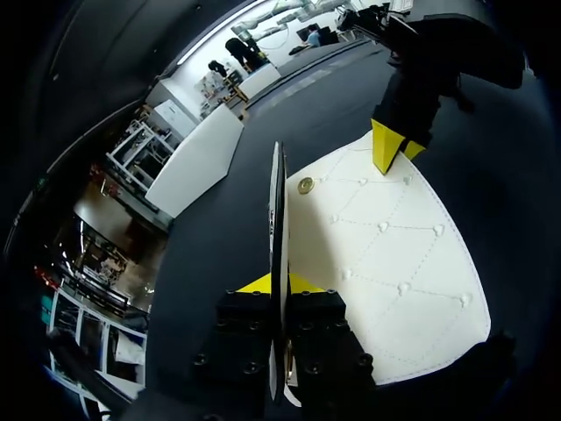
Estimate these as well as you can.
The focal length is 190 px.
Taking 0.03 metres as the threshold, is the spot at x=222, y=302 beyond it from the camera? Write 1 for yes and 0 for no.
1

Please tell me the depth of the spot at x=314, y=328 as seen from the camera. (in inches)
Around 2.6 inches

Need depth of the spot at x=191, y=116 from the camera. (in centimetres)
Around 423.3 centimetres

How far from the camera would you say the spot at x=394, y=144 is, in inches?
Around 4.8 inches

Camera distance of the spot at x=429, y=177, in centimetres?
Around 15.8 centimetres

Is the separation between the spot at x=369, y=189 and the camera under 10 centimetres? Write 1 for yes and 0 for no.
0

